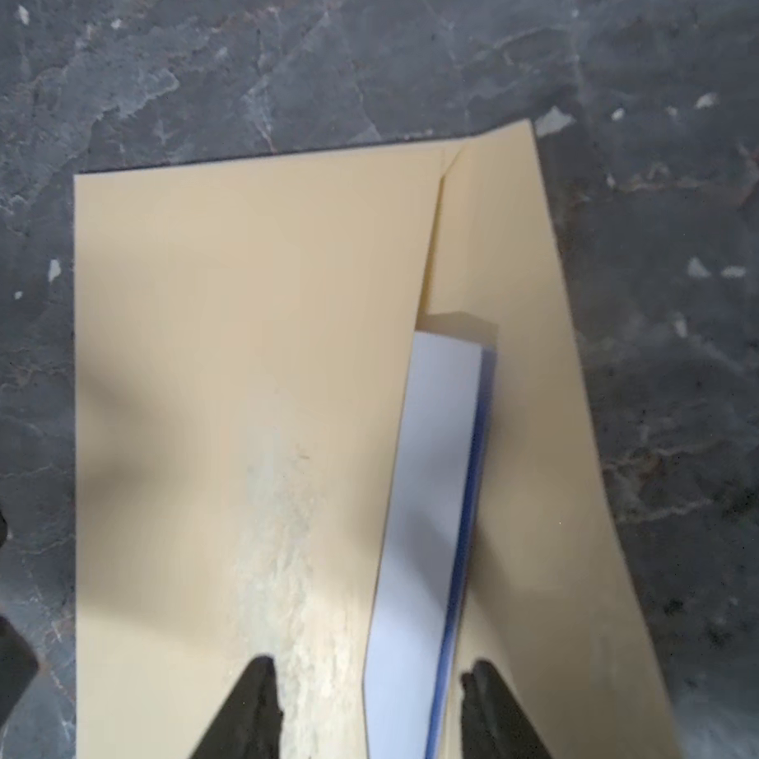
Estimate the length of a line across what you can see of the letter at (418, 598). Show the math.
True size ≈ 1.9 cm
Edge pixels: (375, 592), (461, 605)
Size in pixels = √((461 - 375)² + (605 - 592)²) = 87 px
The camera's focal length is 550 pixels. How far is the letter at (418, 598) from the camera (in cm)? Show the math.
Distance = focal length · true size / size in pixels = 550 · 1.9 / 87 = 12.0 cm
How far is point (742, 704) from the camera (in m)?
0.10
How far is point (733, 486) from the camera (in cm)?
9.9
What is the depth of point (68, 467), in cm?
16.1
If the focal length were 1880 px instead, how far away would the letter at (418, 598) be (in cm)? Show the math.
Distance = focal length · true size / size in pixels = 1880 · 1.9 / 87 = 41.1 cm
